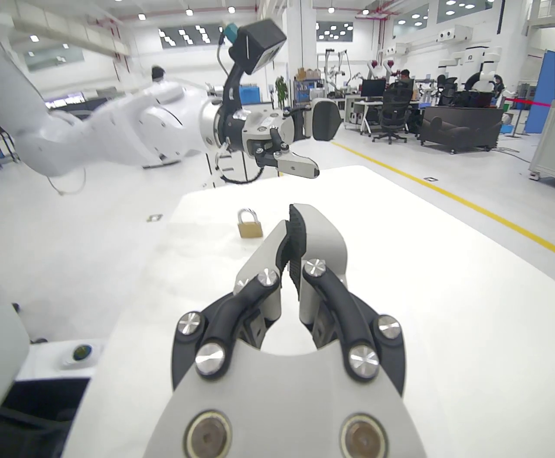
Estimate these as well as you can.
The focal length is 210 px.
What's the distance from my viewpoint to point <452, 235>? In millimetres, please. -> ~357mm
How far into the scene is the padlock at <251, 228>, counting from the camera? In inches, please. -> ~15.8in
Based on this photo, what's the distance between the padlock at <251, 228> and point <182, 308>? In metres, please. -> ~0.181m
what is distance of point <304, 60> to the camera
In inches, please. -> ~190.1in
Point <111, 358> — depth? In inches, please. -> ~8.7in
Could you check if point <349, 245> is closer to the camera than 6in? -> nope
